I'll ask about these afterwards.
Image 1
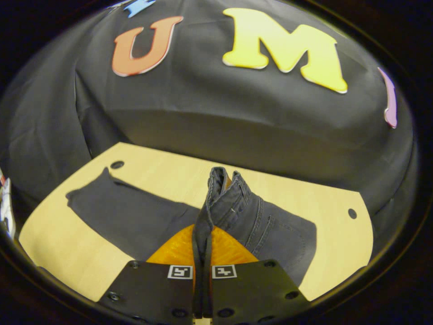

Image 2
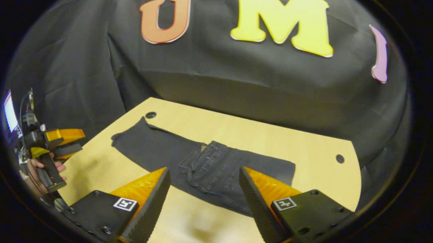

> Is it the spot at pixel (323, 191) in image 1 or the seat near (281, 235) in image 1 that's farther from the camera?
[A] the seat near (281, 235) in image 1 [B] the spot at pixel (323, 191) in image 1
[B] the spot at pixel (323, 191) in image 1
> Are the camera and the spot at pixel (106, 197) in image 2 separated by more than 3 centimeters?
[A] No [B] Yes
[B] Yes
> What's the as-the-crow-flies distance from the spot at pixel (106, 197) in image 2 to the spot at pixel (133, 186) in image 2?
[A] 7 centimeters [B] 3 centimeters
[B] 3 centimeters
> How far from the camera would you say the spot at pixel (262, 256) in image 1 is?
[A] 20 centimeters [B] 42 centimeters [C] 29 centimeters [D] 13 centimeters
[A] 20 centimeters
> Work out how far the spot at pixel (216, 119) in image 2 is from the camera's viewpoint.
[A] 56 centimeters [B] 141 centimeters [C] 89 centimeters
[A] 56 centimeters
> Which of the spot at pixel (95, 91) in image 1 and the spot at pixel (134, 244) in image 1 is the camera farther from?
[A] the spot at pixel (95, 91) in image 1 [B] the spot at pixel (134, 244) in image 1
[A] the spot at pixel (95, 91) in image 1
